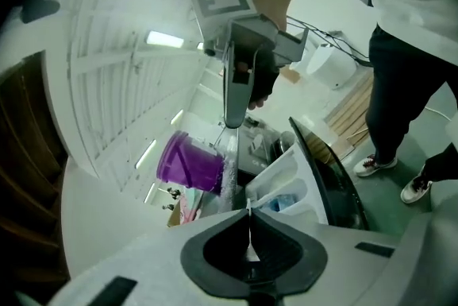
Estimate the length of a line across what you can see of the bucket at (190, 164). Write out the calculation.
True size: about 13.5 cm
Edges: (187, 187), (197, 141)
Size in the image = sqrt((197 - 187)^2 + (187 - 141)^2) = 47 px
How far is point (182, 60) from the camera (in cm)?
279.1
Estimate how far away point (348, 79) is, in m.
1.147
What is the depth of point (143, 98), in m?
2.163
